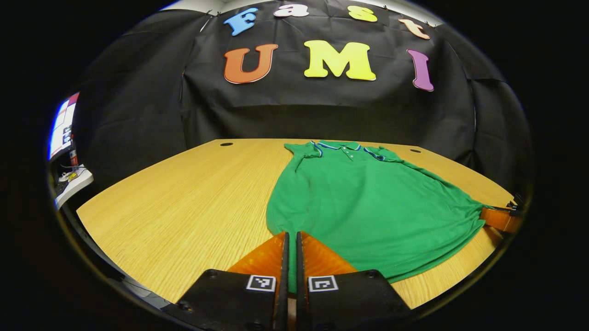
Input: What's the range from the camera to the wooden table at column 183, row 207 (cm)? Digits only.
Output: 18.7
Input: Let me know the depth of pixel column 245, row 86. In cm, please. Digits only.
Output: 60.8
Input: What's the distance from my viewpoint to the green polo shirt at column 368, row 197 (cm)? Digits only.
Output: 21.5
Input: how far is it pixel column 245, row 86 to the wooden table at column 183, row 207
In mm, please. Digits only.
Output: 687
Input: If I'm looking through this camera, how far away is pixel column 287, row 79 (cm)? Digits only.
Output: 58.5
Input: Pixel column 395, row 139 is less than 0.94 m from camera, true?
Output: yes
